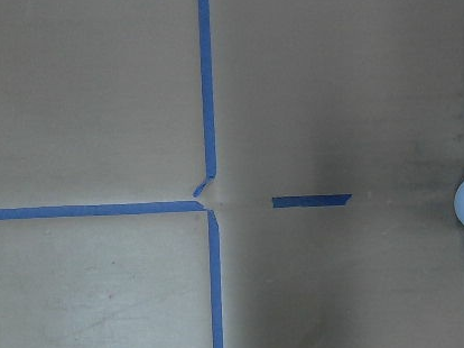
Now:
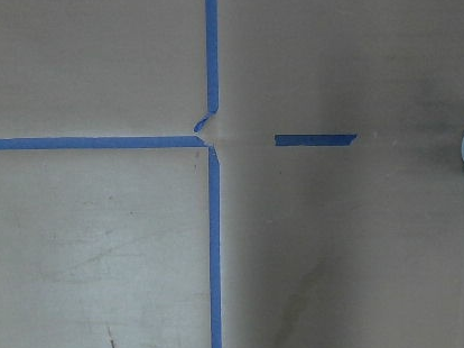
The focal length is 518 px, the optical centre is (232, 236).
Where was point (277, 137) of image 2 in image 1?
[274, 199]
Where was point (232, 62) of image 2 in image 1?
[228, 129]
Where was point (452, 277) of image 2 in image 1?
[453, 331]
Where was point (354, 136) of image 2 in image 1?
[349, 196]
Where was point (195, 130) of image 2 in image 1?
[194, 195]
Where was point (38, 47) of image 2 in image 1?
[42, 121]
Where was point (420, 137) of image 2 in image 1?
[414, 195]
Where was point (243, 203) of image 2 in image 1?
[243, 264]
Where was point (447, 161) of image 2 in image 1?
[441, 217]
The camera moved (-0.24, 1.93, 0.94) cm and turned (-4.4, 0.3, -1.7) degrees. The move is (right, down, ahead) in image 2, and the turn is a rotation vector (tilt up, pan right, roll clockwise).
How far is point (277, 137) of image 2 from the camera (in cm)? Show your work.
Same point in image 1: (274, 199)
Lens distortion: small
With the camera's turn undone = (274, 199) rotated by (4.4, -0.3, 1.7) degrees = (273, 160)
Shift in y = 160 - 137 = 23 px
Pixels from centre = 160 - 236 = -76 px
Depth = (focal length * move down - pixels from centre * move ahead) / shift = (518 * 1.93 - (-76) * 0.94) / 23 = (999.74 - (-71.44)) / 23 = 1071.18 / 23 = 46.6 cm
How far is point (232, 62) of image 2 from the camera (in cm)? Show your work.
Same point in image 1: (228, 129)
Lens distortion: small
With the camera's turn undone = (228, 129) rotated by (4.4, -0.3, 1.7) degrees = (229, 87)
Shift in y = 87 - 62 = 25 px
Pixels from centre = 87 - 236 = -149 px
Depth = (focal length * move down - pixels from centre * move ahead) / shift = (518 * 1.93 - (-149) * 0.94) / 25 = (999.74 - (-140.06)) / 25 = 1139.8 / 25 = 45.6 cm
